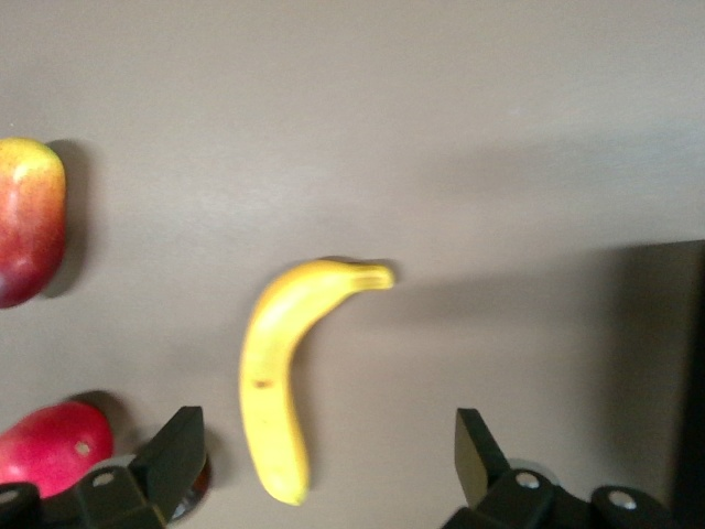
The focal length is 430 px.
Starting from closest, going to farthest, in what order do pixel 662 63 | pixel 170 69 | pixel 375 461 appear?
pixel 662 63, pixel 170 69, pixel 375 461

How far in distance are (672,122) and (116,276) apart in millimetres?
391

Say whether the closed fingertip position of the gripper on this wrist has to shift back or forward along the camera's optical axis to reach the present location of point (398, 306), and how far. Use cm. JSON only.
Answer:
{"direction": "forward", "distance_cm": 13.6}

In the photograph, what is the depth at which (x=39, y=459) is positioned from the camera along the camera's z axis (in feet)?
0.929

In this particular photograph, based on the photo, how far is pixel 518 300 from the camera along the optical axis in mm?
290

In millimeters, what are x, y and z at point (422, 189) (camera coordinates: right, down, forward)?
(44, -53, 284)

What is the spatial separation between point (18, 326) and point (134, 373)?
0.102m

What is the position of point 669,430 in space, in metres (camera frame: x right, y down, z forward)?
(0.218, 0.112, 0.295)

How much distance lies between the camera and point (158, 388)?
332mm

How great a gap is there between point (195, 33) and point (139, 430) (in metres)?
0.300

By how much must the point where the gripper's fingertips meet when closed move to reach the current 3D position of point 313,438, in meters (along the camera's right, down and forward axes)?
(-0.022, 0.067, 0.162)

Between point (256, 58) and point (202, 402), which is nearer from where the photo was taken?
point (256, 58)

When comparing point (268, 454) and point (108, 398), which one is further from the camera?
point (108, 398)

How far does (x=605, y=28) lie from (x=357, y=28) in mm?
150

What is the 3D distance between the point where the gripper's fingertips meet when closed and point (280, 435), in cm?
14.2

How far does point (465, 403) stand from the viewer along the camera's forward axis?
0.308 m

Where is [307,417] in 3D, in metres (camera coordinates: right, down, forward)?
(-0.036, 0.112, 0.323)

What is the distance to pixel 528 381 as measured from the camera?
0.983ft

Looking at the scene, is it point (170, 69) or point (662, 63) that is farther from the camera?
point (170, 69)

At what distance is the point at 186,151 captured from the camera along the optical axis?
11.67 inches

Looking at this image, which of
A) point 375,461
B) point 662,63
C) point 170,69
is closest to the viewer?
point 662,63

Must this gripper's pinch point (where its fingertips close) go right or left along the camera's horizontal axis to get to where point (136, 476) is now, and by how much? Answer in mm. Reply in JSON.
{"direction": "left", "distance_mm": 48}

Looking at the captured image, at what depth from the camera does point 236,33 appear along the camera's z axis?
27.9 centimetres

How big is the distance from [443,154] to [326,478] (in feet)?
0.842

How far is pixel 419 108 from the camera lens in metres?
0.275

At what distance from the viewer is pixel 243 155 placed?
29.3cm

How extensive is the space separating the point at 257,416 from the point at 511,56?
0.928ft
